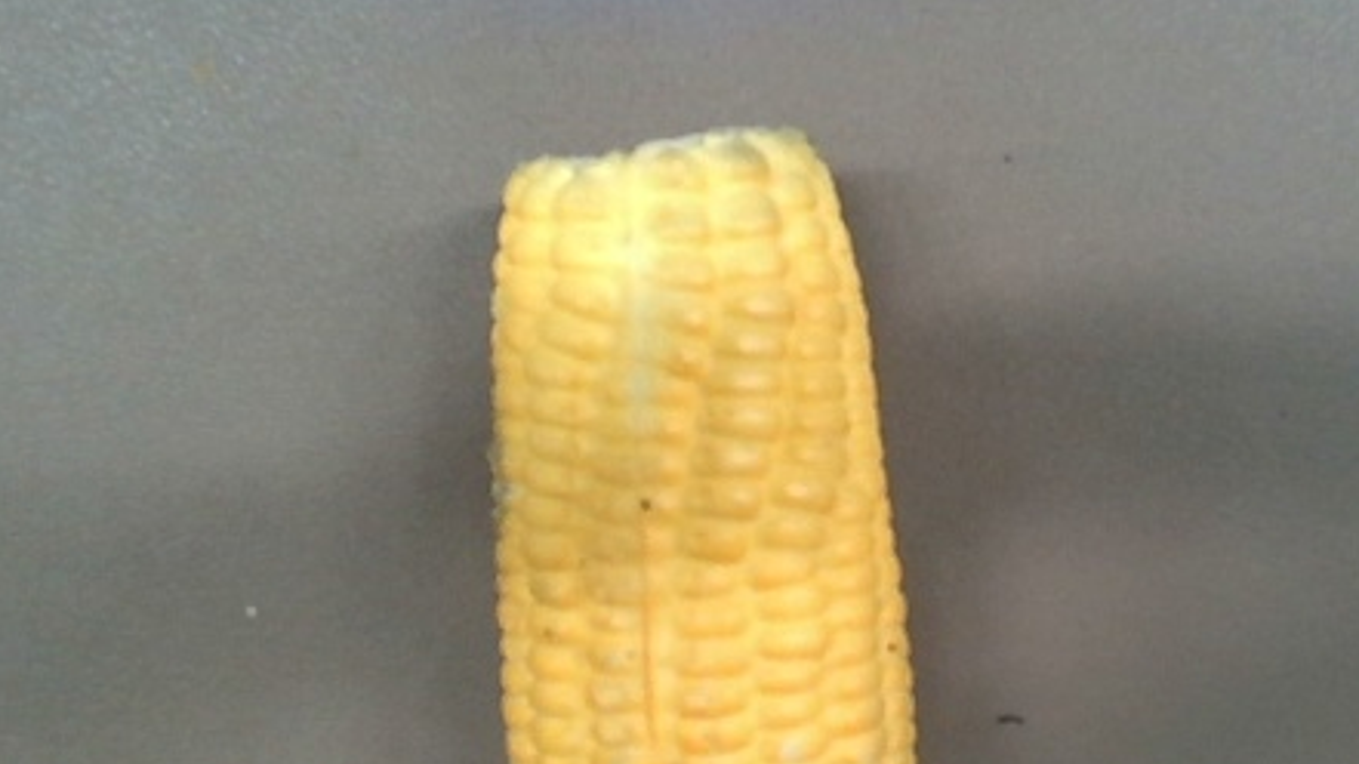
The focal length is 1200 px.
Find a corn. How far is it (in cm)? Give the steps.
Position in the image: (701, 586)
Endpoints: (507, 704), (910, 680)
Apparent size = √((910 - 507)² + (704 - 680)²) = 404 px
Physical size ≈ 4.5 cm
Depth = focal length × physical size / apparent size = 1200 × 4.5 / 404 = 13.4 cm
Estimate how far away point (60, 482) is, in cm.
15.4
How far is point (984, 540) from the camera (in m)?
0.167
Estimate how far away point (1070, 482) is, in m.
0.166
